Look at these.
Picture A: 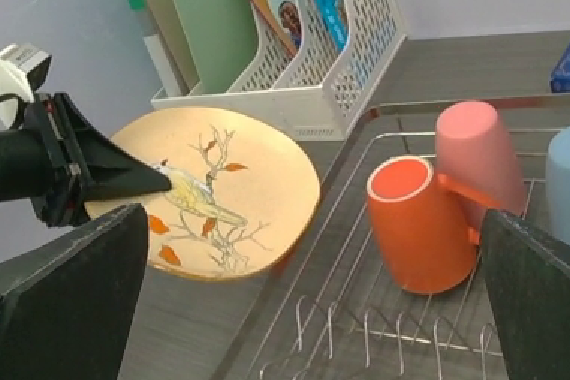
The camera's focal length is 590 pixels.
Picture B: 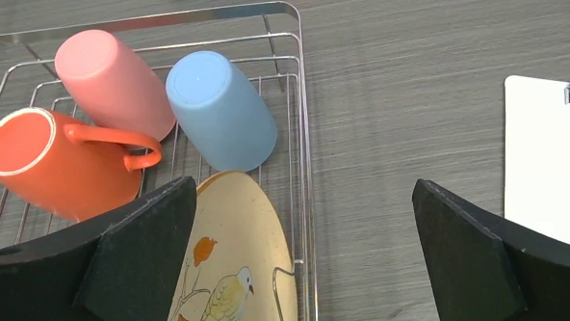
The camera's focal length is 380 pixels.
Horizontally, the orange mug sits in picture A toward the right.
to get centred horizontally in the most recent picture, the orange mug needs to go right.
